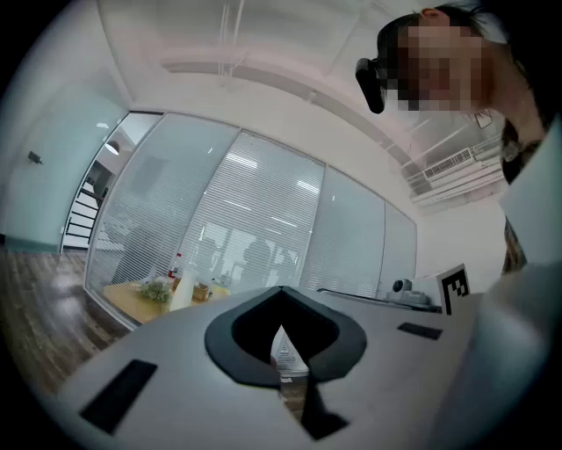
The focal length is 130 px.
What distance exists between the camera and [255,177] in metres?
1.259

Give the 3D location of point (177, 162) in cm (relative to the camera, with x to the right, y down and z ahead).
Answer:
(-104.6, -62.9, 108.3)

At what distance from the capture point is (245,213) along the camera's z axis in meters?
1.159

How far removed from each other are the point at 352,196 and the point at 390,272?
3.904 ft

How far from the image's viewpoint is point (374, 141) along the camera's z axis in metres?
2.069

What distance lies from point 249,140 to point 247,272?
1.398 meters

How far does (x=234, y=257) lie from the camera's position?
104.9cm

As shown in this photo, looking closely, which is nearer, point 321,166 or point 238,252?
point 238,252

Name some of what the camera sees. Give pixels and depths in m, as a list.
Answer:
- vase (185, 291): 0.506 m

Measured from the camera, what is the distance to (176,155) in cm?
109.0

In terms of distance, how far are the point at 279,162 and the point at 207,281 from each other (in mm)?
1359

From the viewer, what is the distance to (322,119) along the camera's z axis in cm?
176.0

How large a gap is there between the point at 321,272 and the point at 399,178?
8.228 feet

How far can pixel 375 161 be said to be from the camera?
1884mm

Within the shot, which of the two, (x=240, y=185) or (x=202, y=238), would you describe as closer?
(x=202, y=238)

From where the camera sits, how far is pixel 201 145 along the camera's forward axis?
1185 mm

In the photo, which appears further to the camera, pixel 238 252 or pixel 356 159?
pixel 356 159

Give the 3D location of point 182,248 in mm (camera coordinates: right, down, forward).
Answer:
(-818, 207, 950)
